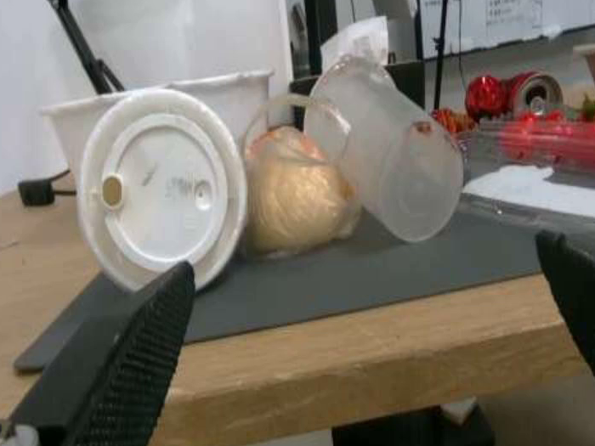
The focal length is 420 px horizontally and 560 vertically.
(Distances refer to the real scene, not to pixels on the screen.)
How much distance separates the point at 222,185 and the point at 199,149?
1.9 centimetres

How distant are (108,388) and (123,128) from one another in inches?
6.69

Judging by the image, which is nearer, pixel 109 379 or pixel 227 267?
pixel 109 379

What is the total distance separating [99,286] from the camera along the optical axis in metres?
0.283

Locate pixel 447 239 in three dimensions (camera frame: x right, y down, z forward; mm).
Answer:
(92, 8, 248)

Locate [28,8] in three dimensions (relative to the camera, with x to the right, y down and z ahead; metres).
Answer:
(-0.458, -0.275, 0.740)

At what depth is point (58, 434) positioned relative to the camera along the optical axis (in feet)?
0.219

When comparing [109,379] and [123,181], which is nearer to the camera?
[109,379]

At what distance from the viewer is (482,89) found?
509mm

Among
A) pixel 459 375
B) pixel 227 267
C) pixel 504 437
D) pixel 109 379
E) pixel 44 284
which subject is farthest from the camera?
pixel 504 437

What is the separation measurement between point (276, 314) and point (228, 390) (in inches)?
1.81

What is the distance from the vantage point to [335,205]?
0.265 m

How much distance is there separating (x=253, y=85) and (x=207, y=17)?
394mm

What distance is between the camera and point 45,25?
74.6cm

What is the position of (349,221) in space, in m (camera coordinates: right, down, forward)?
(0.035, 0.000, 0.273)

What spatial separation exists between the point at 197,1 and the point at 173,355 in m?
0.709

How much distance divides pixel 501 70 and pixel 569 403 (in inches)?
83.76

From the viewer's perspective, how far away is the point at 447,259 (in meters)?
0.226

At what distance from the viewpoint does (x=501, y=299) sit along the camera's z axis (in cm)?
18.4

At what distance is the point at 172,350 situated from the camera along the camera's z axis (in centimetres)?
10.4

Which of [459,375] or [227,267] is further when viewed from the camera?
[227,267]

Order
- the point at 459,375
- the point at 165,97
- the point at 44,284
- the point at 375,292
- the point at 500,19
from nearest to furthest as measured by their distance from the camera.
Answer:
the point at 459,375 < the point at 375,292 < the point at 165,97 < the point at 44,284 < the point at 500,19

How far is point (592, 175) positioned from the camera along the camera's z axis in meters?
0.274
